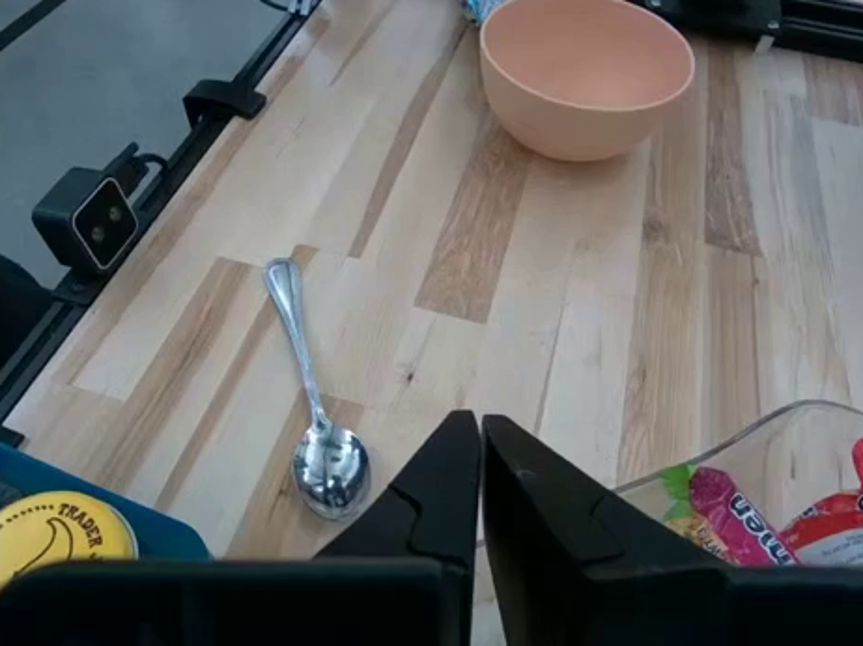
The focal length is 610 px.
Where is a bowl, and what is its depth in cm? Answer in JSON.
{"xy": [587, 62], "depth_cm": 47.2}
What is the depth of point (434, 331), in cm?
36.6
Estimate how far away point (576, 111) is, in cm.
37.5
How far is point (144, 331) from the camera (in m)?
0.355
